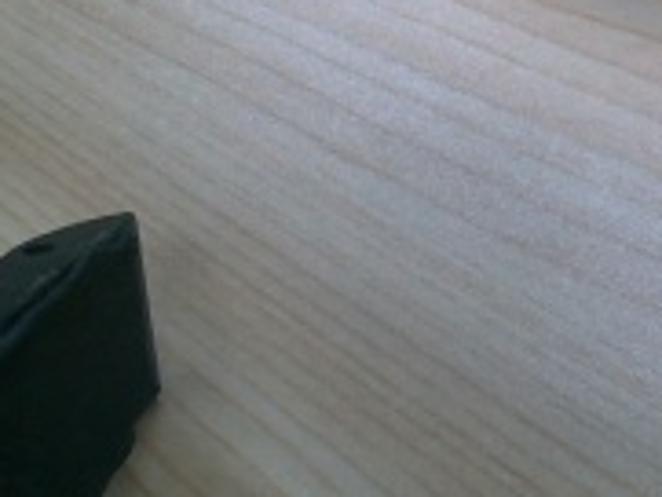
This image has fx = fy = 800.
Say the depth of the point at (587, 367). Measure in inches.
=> 3.7
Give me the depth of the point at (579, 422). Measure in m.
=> 0.093
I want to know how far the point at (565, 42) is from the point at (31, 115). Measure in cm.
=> 7.8
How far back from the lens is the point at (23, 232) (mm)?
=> 115
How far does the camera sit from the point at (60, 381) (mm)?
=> 72
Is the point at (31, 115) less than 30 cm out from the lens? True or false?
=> true
